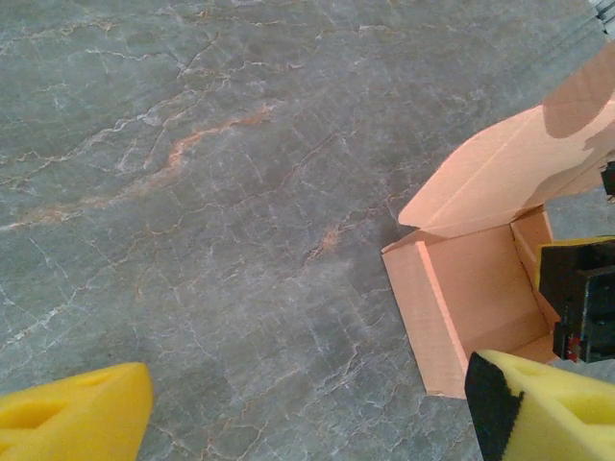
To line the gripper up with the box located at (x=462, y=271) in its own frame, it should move 0.123 m to the right and 0.087 m down.
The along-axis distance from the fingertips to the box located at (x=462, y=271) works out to 0.189 m.
